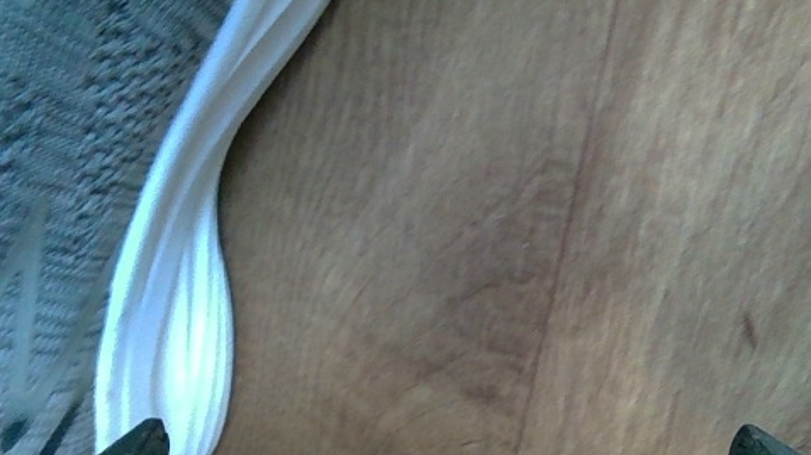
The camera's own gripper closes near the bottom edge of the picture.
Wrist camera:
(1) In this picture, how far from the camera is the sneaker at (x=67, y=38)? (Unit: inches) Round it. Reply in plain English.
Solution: The distance from the camera to the sneaker at (x=67, y=38) is 4 inches.
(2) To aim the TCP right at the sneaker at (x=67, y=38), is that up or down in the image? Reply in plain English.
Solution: In my own camera frame, to point at the sneaker at (x=67, y=38) I have to go up.
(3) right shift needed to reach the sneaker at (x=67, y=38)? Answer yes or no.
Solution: No.
